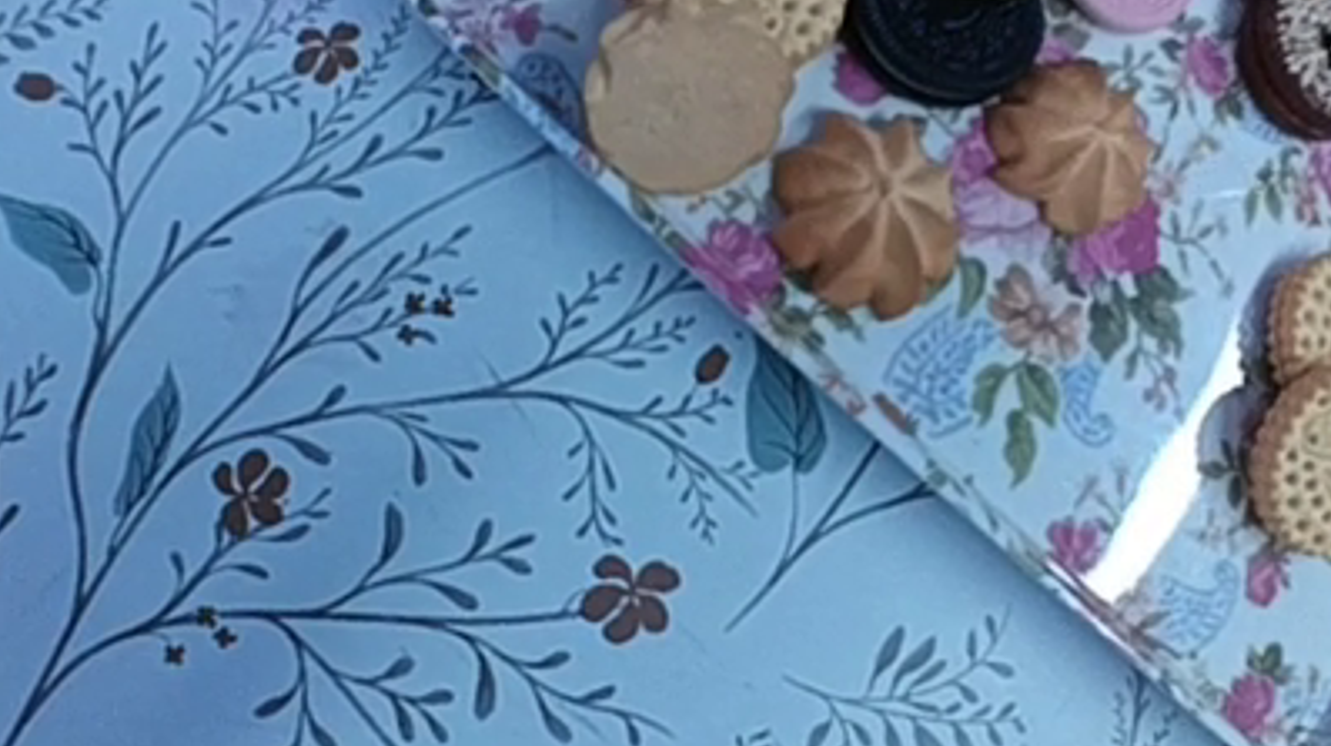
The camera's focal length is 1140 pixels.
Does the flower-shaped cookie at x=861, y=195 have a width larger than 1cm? Yes.
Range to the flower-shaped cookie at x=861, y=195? 23cm from the camera.
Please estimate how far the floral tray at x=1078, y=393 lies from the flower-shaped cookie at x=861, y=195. Around 7cm.
